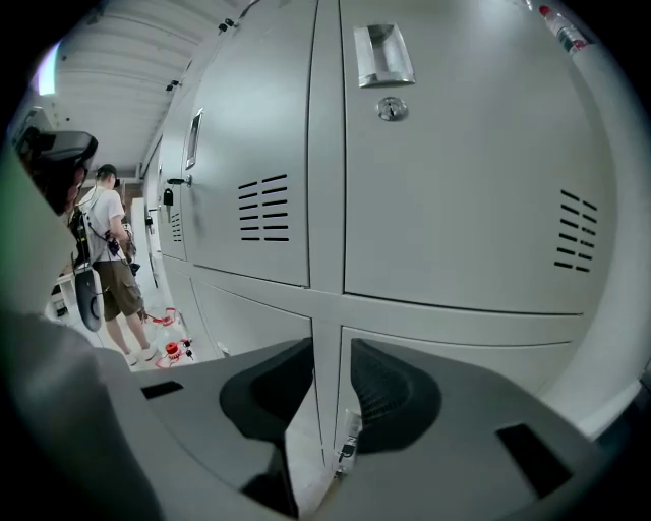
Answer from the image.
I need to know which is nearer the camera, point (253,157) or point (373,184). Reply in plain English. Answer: Pretty sure it's point (373,184).
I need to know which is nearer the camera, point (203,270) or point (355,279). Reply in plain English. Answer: Pretty sure it's point (355,279).
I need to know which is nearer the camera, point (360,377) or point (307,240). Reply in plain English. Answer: Pretty sure it's point (360,377).
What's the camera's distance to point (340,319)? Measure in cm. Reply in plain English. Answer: That's 13.3 centimeters.
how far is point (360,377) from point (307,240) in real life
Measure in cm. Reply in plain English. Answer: ~11.3 centimeters
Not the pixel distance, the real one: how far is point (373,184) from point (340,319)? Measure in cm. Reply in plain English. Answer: 11.3 centimeters or so.
